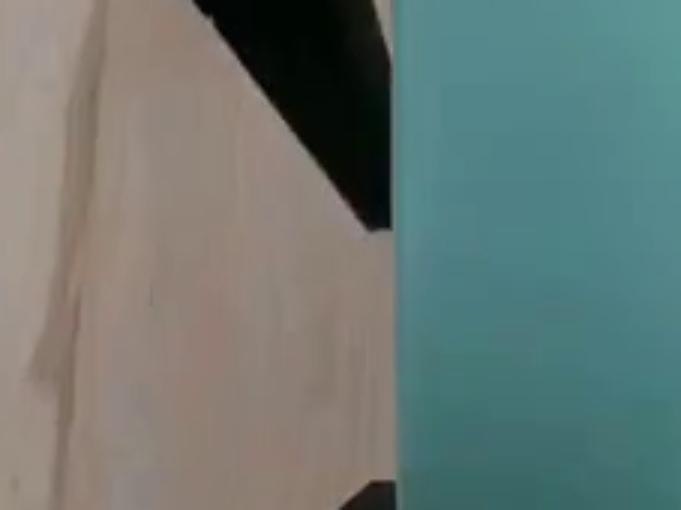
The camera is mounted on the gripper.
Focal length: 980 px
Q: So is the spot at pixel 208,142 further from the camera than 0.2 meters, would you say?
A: yes
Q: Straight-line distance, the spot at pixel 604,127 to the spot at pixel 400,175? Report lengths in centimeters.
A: 1.6 centimeters
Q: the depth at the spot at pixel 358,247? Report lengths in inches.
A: 12.3 inches
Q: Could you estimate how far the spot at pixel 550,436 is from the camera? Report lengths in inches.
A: 2.9 inches
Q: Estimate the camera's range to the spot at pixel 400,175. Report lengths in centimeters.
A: 7.4 centimeters
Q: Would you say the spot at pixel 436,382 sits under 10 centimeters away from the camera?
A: yes
